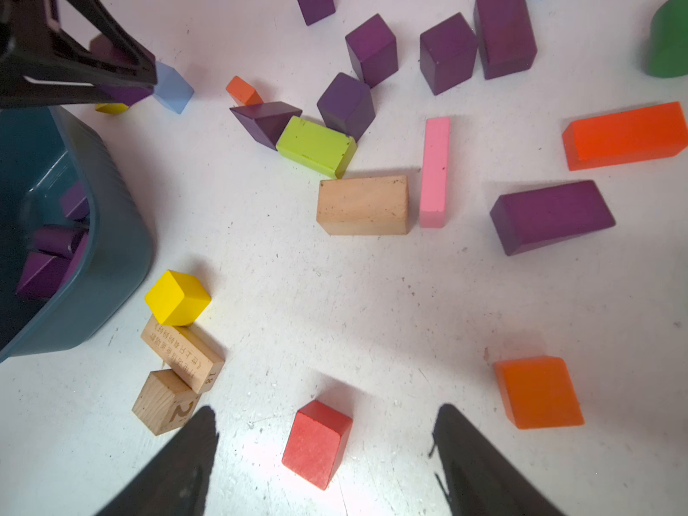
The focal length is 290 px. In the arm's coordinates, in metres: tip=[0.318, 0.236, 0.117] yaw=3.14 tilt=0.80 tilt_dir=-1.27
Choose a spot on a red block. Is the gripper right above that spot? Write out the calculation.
Red block: pixel (317, 441)
Where the gripper would land: (375, 386)
Gap right in the picture ~ -0.031 m
Gap up in the picture ~ -0.026 m
Picture right, in the arm's axes = (cos(yaw), sin(yaw)) = (cos(3.14), sin(3.14)) = (-1.000, 0.002)
Picture up, in the arm's axes = (-sin(yaw), cos(yaw)) = (-0.002, -1.000)
Move = gap right * picture right + gap up * picture up = -0.031 * (-1.000, 0.002) + (-0.026) * (-0.002, -1.000) = (0.031, 0.026) m
Target = tip + move = (0.318, 0.236) + (0.031, 0.026) = (0.349, 0.262) m
Distance to move = sqrt(0.031**2 + 0.026**2) = 0.040 m
Lined up (within 0.02 m)? 0.040 >= 0.02, so no
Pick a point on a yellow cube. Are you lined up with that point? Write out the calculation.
Yellow cube: pixel (176, 299)
Where the gripper would land: (375, 386)
Gap right in the picture ~ -0.146 m
Gap up in the picture ~ 0.056 m
Picture right, in the arm's axes = (cos(yaw), sin(yaw)) = (cos(3.14), sin(3.14)) = (-1.000, 0.002)
Picture up, in the arm's axes = (-sin(yaw), cos(yaw)) = (-0.002, -1.000)
Move = gap right * picture right + gap up * picture up = -0.146 * (-1.000, 0.002) + 0.056 * (-0.002, -1.000) = (0.146, -0.056) m
Target = tip + move = (0.318, 0.236) + (0.146, -0.056) = (0.464, 0.180) m
Distance to move = sqrt(0.146**2 + (-0.056)**2) = 0.156 m
Lined up (within 0.02 m)? 0.156 >= 0.02, so no
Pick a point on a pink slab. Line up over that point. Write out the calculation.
Pink slab: pixel (437, 127)
Where the gripper would land: (375, 386)
Gap right in the picture ~ 0.053 m
Gap up in the picture ~ 0.152 m
Picture right, in the arm's axes = (cos(yaw), sin(yaw)) = (cos(3.14), sin(3.14)) = (-1.000, 0.002)
Picture up, in the arm's axes = (-sin(yaw), cos(yaw)) = (-0.002, -1.000)
Move = gap right * picture right + gap up * picture up = 0.053 * (-1.000, 0.002) + 0.152 * (-0.002, -1.000) = (-0.053, -0.152) m
Target = tip + move = (0.318, 0.236) + (-0.053, -0.152) = (0.265, 0.084) m
Distance to move = sqrt((-0.053)**2 + (-0.152)**2) = 0.161 m
Lined up already (within 0.02 m)? 0.161 >= 0.02, so no
